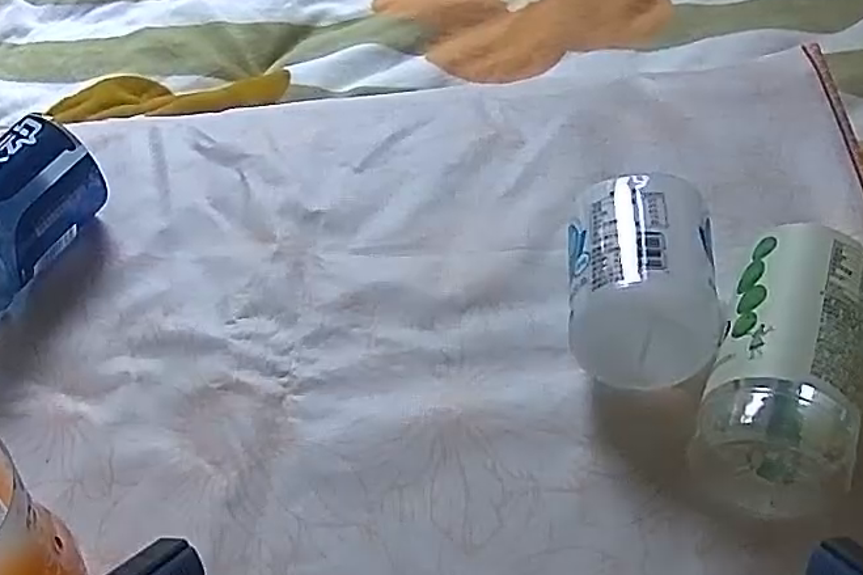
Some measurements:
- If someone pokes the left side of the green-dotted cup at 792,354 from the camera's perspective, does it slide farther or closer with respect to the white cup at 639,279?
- Farther.
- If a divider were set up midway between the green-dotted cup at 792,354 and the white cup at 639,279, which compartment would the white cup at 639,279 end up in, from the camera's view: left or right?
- Left.
